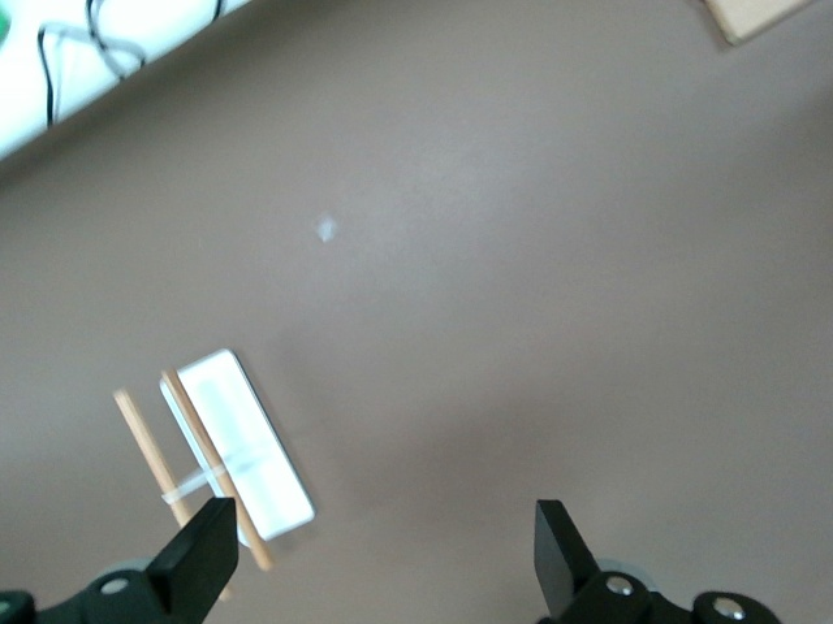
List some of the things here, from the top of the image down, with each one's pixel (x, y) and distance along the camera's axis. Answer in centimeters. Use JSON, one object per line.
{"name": "white rectangular phone", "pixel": [216, 385], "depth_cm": 63.7}
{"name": "wooden stick", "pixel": [259, 549], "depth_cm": 54.7}

